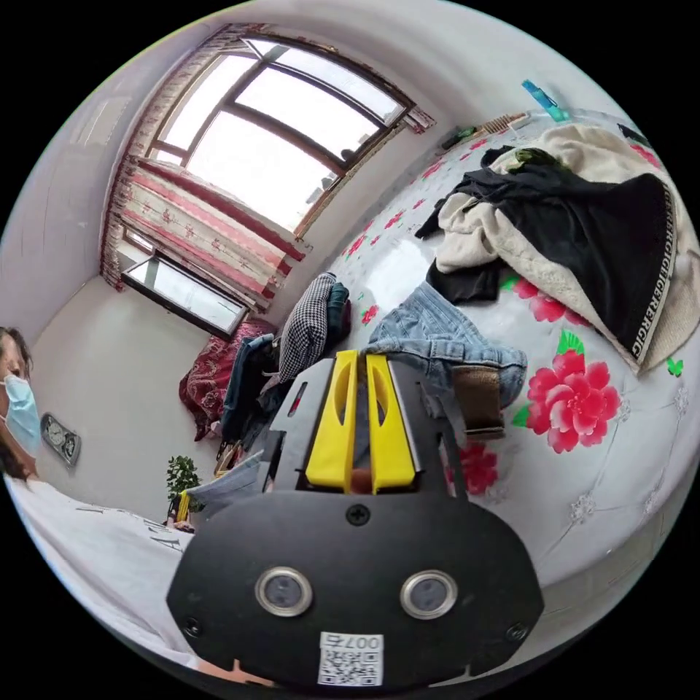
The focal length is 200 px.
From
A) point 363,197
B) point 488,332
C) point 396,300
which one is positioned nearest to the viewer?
point 488,332

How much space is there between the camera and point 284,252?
64.03 inches

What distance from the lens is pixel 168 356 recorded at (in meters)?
1.659

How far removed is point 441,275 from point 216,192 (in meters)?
1.915

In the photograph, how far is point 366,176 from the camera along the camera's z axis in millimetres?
1239

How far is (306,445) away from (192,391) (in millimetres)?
1975

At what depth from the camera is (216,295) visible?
2.023 meters

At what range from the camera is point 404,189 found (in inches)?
46.16

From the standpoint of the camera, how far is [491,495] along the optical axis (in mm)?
195

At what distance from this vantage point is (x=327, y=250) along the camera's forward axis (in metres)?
1.631

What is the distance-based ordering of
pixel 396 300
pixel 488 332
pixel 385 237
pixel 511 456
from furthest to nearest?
pixel 385 237 > pixel 396 300 > pixel 488 332 > pixel 511 456

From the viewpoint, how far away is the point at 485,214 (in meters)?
0.319

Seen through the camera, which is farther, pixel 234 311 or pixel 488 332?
pixel 234 311

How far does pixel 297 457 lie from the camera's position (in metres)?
0.065

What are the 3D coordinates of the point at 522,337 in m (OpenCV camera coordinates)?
(0.269, -0.031, 0.259)

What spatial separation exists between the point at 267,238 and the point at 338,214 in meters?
0.635

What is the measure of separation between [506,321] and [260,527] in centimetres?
40.1

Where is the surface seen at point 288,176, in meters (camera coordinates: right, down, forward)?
(-0.576, -1.625, 1.373)

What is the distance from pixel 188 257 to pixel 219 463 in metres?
1.903

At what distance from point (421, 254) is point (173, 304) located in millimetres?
2129

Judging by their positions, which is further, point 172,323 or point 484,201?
point 172,323

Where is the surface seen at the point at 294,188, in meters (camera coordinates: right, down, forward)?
(-0.517, -1.522, 1.443)

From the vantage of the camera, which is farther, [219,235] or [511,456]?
[219,235]
